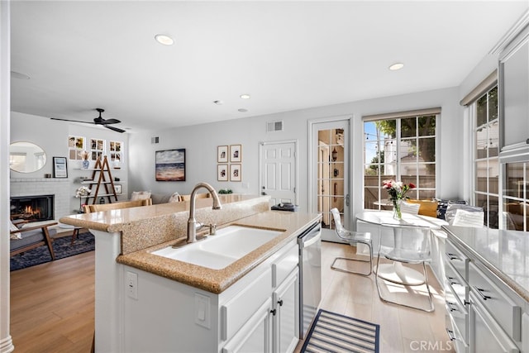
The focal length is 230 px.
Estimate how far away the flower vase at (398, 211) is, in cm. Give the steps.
Endpoints: (397, 200), (397, 219)
Actual size ≈ 24.8 cm
Apparent size = 219 - 200 = 19 px
Distance = focal length · actual size / apparent size = 230 · 24.8 / 19 = 300.2 cm
